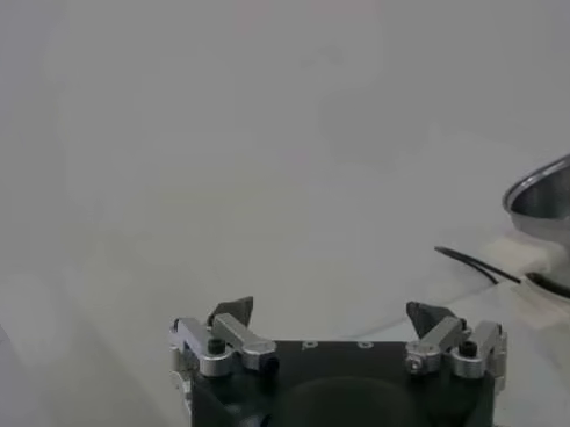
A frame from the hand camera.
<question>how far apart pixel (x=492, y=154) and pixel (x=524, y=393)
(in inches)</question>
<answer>About 15.2 in, straight-line.</answer>
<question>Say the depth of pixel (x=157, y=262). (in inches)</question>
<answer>Maybe 26.5 in.</answer>
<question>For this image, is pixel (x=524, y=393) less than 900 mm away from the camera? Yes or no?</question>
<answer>Yes.</answer>
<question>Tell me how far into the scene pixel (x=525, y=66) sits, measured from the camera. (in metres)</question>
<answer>It's about 0.608 m away.</answer>
